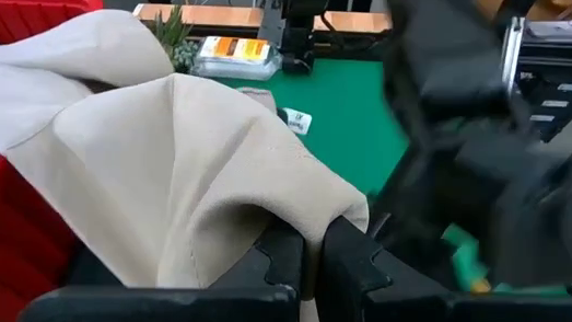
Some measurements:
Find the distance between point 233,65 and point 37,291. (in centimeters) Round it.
46 cm

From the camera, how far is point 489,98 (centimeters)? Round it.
25 cm

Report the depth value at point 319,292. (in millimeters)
87 mm

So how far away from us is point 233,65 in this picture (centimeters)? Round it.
65 cm

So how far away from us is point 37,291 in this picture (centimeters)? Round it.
36 cm

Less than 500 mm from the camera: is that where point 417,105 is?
Yep

